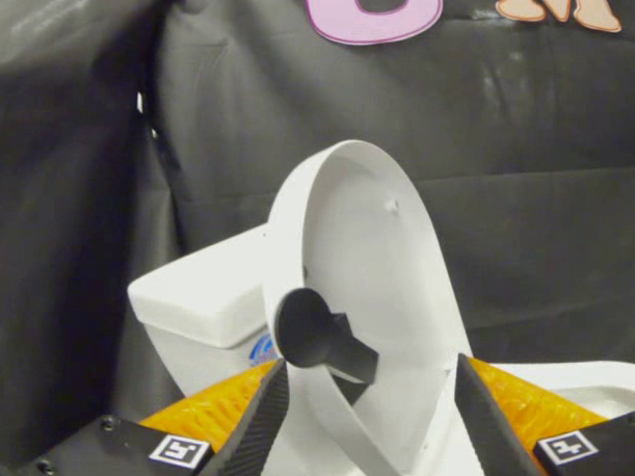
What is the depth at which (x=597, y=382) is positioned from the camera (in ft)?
1.106

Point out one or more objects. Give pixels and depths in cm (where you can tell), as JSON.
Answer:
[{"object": "tank", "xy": [204, 303]}, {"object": "seat", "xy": [354, 433]}, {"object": "white toilet lid", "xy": [370, 252]}, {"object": "black knob", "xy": [313, 332]}, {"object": "bowl", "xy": [619, 385], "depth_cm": 30.8}]

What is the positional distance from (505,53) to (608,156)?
346 mm

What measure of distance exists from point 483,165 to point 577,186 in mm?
228

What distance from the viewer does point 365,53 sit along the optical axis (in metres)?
0.564

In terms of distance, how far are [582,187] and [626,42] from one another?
45.3cm

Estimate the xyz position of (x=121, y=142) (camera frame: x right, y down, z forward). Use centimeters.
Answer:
(-38.4, -20.0, 54.9)

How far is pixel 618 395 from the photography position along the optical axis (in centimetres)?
30.6

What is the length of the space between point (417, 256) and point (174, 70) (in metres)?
0.666

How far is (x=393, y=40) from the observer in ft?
1.764

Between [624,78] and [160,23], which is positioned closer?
[624,78]

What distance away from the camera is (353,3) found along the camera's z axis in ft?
1.706

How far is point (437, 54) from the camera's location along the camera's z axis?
0.534 metres

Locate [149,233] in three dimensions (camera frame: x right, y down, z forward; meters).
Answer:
(-0.347, -0.010, 0.638)

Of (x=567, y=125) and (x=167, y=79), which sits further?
(x=167, y=79)

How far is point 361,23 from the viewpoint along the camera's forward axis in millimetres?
536

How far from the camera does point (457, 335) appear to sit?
1.591 ft
